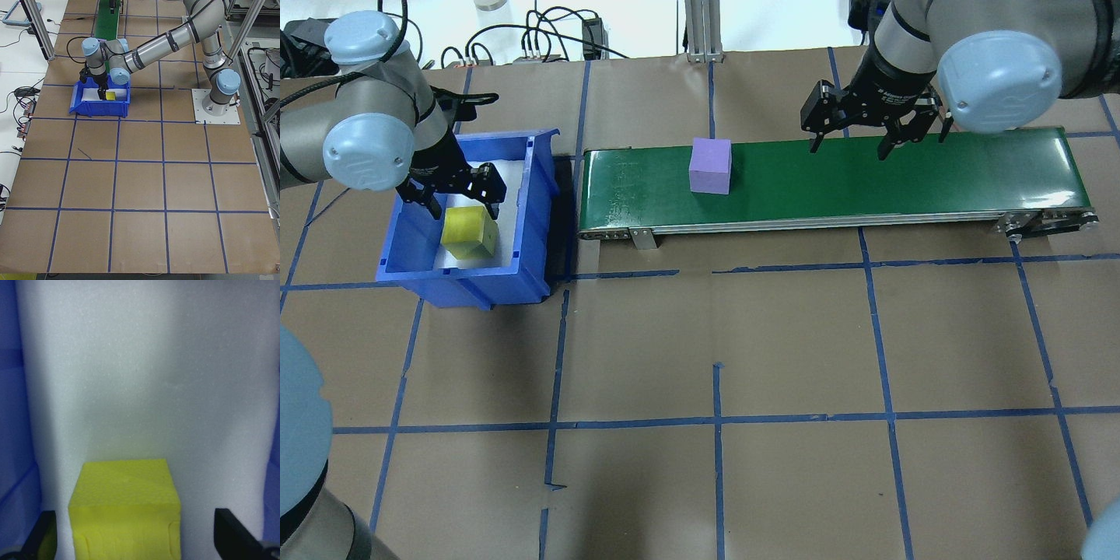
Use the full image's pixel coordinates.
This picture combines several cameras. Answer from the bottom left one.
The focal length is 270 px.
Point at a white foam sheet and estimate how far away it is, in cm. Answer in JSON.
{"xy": [158, 372], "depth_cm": 17.8}
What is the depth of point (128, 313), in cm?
17.0
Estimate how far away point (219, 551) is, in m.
0.135
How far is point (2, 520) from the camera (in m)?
0.160
